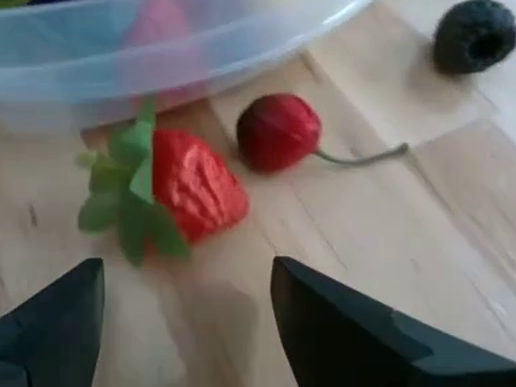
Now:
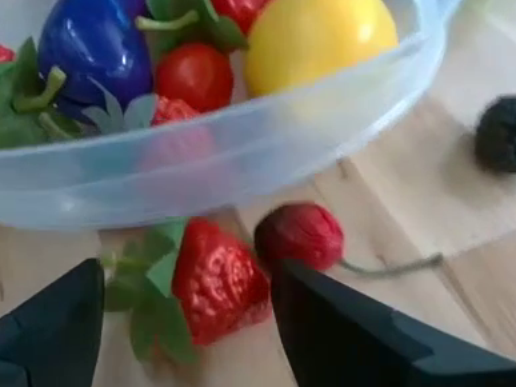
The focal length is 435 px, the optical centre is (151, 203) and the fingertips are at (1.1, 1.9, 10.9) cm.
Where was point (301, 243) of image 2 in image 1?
[284, 127]
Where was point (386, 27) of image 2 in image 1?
out of view
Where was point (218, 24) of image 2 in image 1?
out of view
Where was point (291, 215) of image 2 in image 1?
[272, 103]
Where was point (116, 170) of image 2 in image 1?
[99, 45]
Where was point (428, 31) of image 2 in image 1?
out of view
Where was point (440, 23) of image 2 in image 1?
out of view
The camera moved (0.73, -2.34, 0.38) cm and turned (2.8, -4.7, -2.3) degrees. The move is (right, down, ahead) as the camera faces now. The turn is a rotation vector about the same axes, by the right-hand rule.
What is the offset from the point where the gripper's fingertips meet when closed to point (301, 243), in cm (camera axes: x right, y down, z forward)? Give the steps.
Same point in image 1: (284, 127)
Lens distortion: small
Without the rotation = (284, 127) rotated by (-2.8, 4.7, 2.3) degrees = (326, 153)
Disparity in y = 153 - 243 = -90 px
Pixels from centre = 153 - 203 = -50 px
Depth = (focal length × move down - pixels from centre × move ahead) / disparity = (435 × (-2.34) - (-50) × 0.38) / (-90) = (-1017.9 - (-19)) / (-90) = -998.9 / (-90) = 11.1 cm
Right of the camera = (x - centre x) × depth / focal length = (301 - 151) × 11.1 / 435 = 3.8 cm
Down from the camera = (y - centre y) × depth / focal length = (243 - 203) × 11.1 / 435 = 1.0 cm
From the fingertips = (right, down, depth) - fingertips = (3.8, 1.0, 11.1) - (1.1, 1.9, 10.9) = (2.7, -0.9, 0.2) cm
Between the fingers? maybe
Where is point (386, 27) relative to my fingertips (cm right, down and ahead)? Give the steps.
Same point in image 1: out of view, so can't triangulate
Depth by eye ≈ 11.4 cm
Right of the camera = (x - centre x) × depth / focal length = (386 - 151) × 11.4 / 435 = 6.2 cm
Down from the camera = (y - centre y) × depth / focal length = (27 - 203) × 11.4 / 435 = -4.6 cm
From the fingertips = (right, down, depth) - fingertips = (6.2, -4.6, 11.4) - (1.1, 1.9, 10.9) = (5.1, -6.5, 0.5) cm
Between the fingers? no
